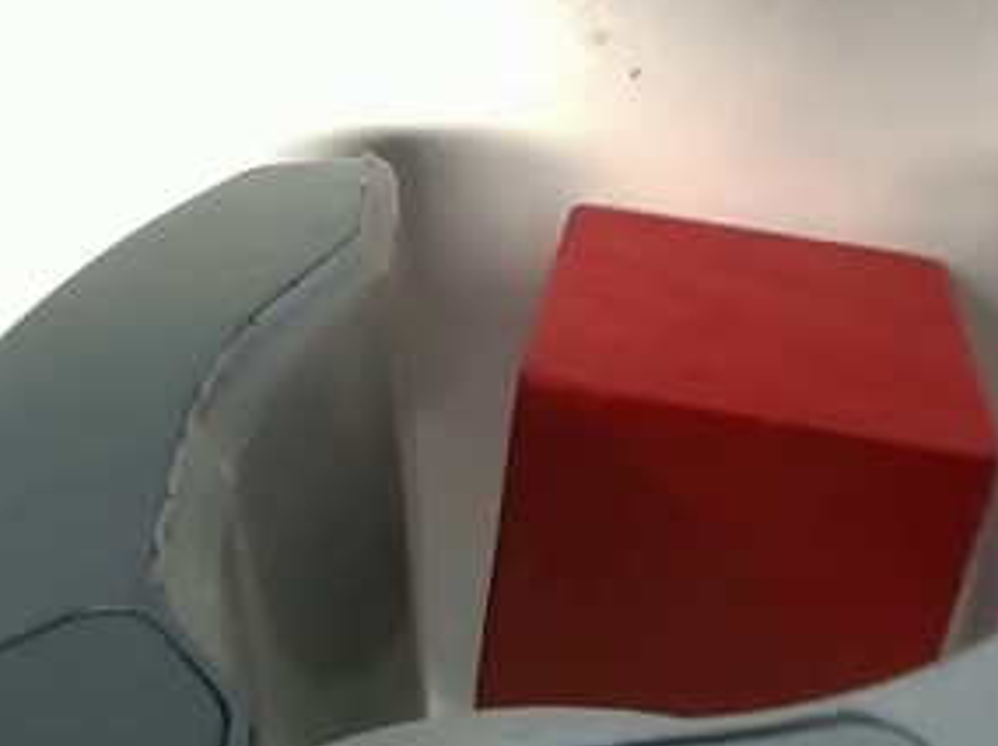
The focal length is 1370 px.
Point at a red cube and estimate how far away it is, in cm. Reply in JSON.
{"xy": [751, 471], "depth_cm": 11.4}
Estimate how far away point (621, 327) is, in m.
0.125
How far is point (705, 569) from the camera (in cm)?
11.9
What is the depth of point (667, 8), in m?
0.138
